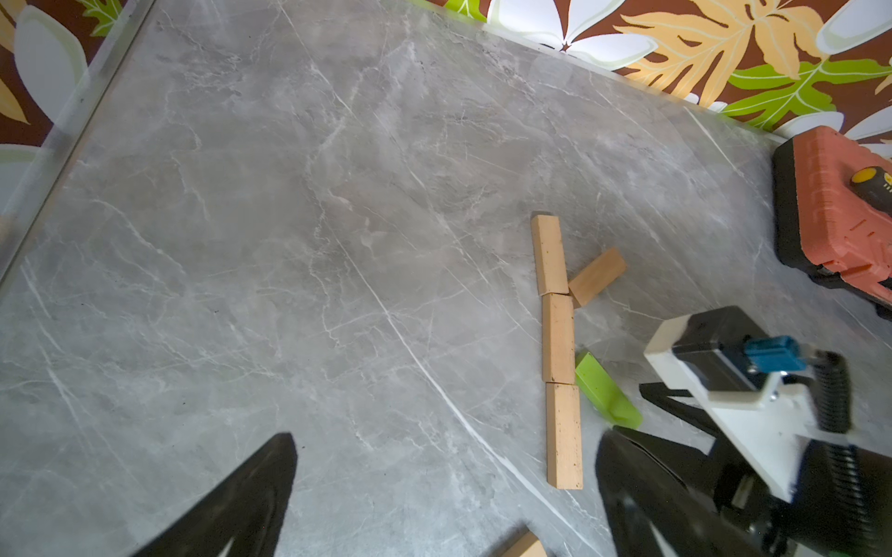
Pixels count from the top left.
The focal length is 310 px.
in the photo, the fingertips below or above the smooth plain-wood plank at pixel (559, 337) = below
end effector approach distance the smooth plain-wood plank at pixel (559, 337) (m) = 0.17
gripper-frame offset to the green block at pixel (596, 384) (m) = right by 0.14, then down by 0.12, then forward by 0.15
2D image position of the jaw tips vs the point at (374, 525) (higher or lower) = higher
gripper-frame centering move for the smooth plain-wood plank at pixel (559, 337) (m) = right by 0.10, then down by 0.09
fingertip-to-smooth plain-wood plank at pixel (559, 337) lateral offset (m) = right by 0.10
